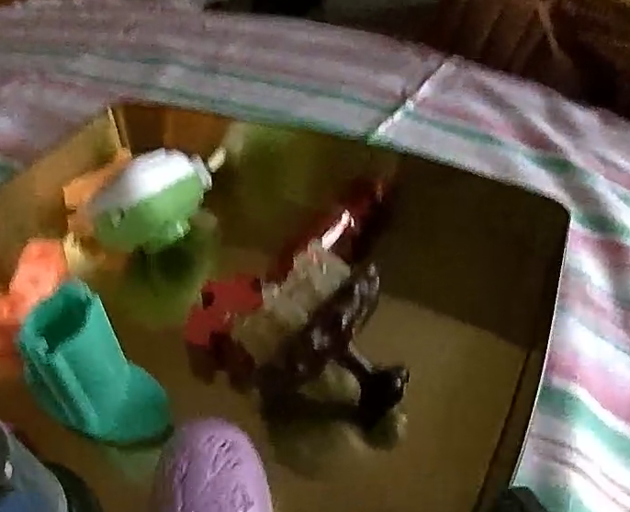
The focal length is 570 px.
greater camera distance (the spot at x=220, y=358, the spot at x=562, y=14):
the spot at x=562, y=14
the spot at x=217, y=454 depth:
6.7 in
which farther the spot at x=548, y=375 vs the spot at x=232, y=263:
the spot at x=232, y=263
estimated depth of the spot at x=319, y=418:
8.8 in
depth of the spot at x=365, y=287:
7.8 in
